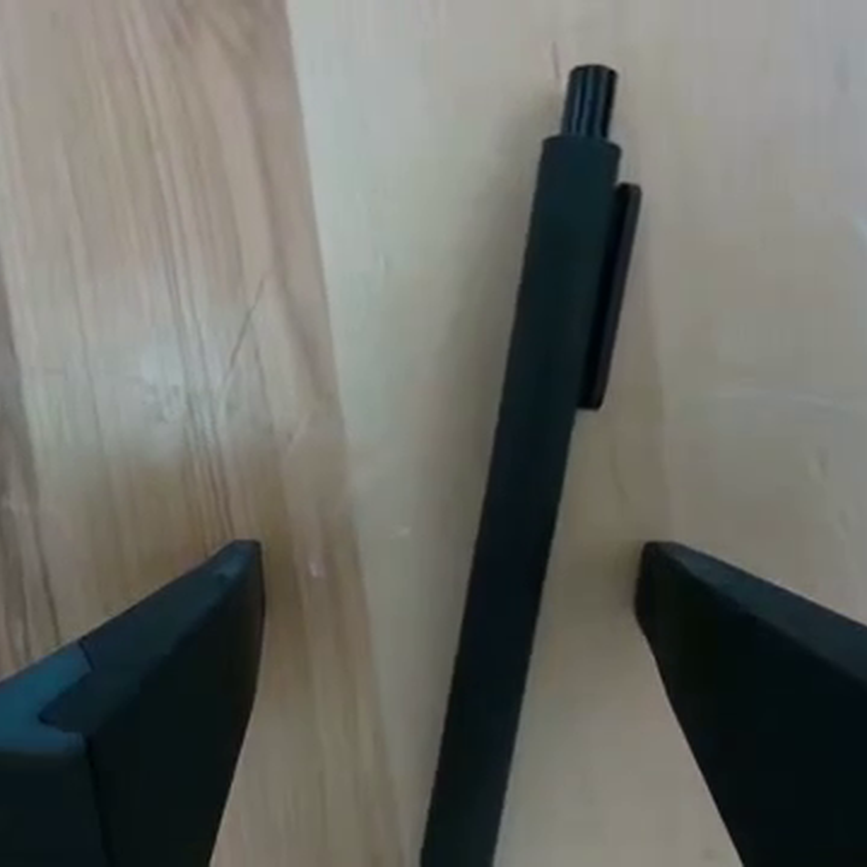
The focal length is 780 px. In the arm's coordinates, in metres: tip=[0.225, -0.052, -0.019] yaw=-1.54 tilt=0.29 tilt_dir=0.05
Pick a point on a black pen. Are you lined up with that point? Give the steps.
Black pen: at (528, 458)
Spot straight below the gripper: (450, 577)
Offset right in the image ≈ 0.009 m
Offset up in the image ≈ 0.018 m
Image right, in the arm's axes = (cos(yaw), sin(yaw)) = (cos(-1.54), sin(-1.54)) = (0.031, -1.000)
Image up, in the arm's axes = (-sin(yaw), cos(yaw)) = (1.000, 0.031)
Move = offset right * image right + offset up * image up = 0.009 * (0.031, -1.000) + 0.018 * (1.000, 0.031) = (0.018, -0.008) m
New position = tip + move = (0.225, -0.052) + (0.018, -0.008) = (0.243, -0.060) m
Distance to move = sqrt(0.018^2 + (-0.008)^2) = 0.01970 m
Lined up (within 0.02 m)? 0.01970 < 0.02, so yes
